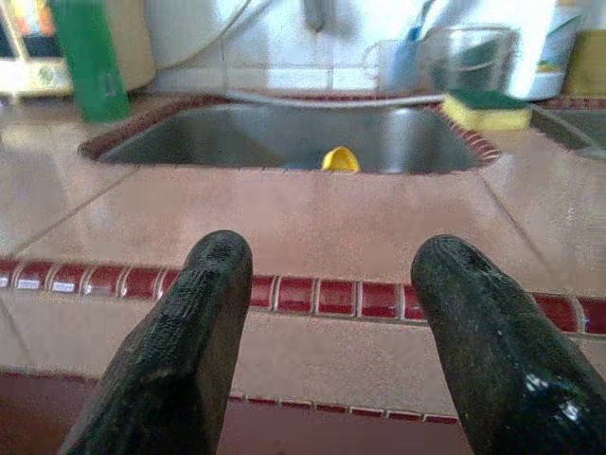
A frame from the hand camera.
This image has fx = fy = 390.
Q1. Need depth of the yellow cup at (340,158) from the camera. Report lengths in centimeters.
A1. 48

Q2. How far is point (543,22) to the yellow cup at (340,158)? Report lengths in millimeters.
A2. 332

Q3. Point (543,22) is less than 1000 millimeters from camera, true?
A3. yep

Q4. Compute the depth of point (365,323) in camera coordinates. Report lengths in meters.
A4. 0.17

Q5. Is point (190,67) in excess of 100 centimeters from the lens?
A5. nope

